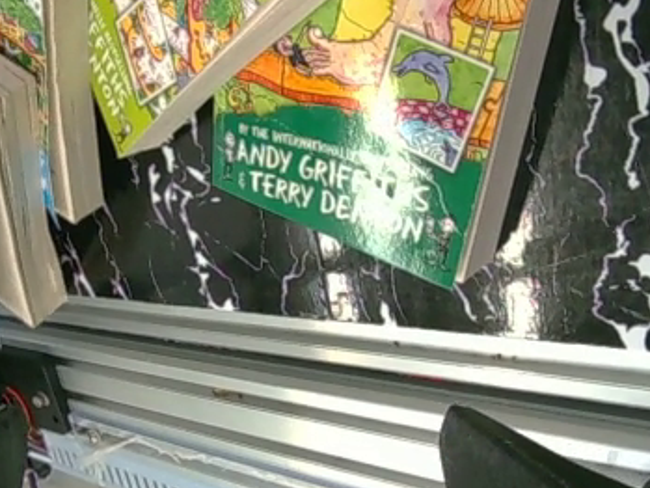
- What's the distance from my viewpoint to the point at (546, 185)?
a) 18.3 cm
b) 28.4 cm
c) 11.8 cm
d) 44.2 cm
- b) 28.4 cm
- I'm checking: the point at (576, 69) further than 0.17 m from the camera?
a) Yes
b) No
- a) Yes
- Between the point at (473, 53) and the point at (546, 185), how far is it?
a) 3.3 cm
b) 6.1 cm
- b) 6.1 cm
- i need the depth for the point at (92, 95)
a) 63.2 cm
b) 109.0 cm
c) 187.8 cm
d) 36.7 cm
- d) 36.7 cm
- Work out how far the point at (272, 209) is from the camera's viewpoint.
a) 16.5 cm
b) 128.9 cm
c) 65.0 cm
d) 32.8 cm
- d) 32.8 cm
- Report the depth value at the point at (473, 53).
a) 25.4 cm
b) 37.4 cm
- a) 25.4 cm
